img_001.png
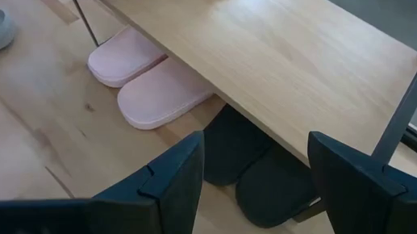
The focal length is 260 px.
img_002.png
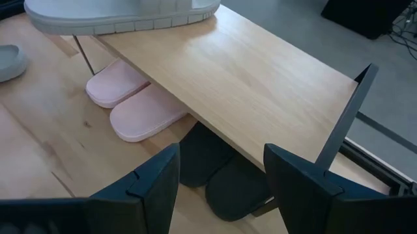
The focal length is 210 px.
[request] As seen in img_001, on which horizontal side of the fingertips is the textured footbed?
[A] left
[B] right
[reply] A
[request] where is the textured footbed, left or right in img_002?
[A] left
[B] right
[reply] A
